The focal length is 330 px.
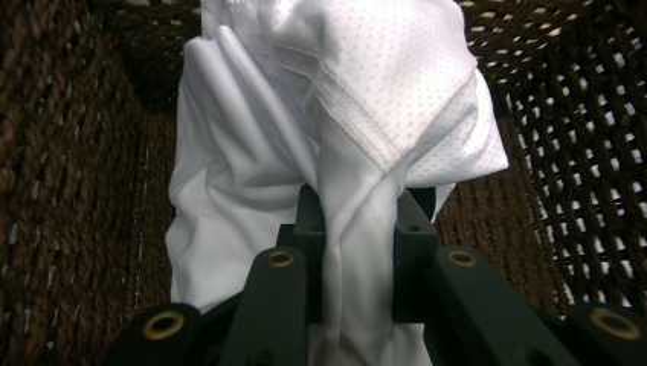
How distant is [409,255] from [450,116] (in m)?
0.036

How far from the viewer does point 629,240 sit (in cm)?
17.0

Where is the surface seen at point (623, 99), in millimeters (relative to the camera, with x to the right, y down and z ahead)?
(156, -44, 171)

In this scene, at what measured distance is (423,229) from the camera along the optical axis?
7.5cm

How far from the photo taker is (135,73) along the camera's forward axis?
0.617ft

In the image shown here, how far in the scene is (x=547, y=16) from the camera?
182 mm

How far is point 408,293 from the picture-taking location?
0.076 metres

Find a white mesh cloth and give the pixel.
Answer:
(336, 115)

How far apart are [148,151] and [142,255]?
0.062 meters

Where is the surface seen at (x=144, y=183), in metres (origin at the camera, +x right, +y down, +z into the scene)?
(-0.105, 0.000, 0.194)

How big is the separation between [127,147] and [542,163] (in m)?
0.258

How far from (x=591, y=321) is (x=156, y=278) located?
189 millimetres

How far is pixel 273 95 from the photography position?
0.091m

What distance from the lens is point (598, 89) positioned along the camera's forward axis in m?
0.183

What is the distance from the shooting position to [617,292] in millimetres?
177

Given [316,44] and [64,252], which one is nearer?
[316,44]

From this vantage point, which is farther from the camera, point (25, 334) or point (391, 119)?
point (25, 334)
